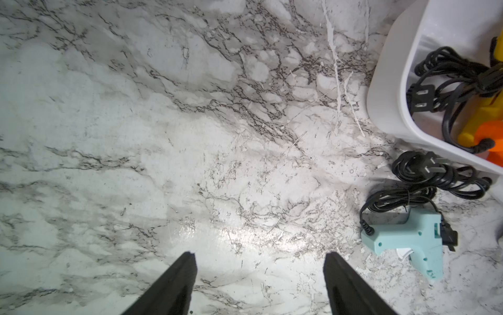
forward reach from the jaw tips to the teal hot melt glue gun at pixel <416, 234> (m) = 0.100
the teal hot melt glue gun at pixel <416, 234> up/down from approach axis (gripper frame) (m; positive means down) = 0.095
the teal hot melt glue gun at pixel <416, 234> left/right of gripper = right
